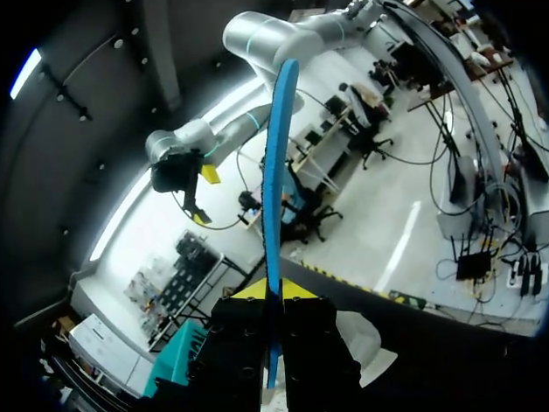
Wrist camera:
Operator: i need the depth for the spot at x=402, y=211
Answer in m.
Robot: ~1.331 metres
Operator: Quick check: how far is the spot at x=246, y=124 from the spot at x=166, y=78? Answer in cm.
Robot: ~225.9 centimetres
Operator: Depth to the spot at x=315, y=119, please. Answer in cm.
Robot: ~368.4 centimetres
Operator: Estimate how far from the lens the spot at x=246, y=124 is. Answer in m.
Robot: ~0.600 metres
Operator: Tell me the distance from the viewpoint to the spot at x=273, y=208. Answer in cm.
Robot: ~8.4 centimetres
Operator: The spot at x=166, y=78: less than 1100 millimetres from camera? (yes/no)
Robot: No
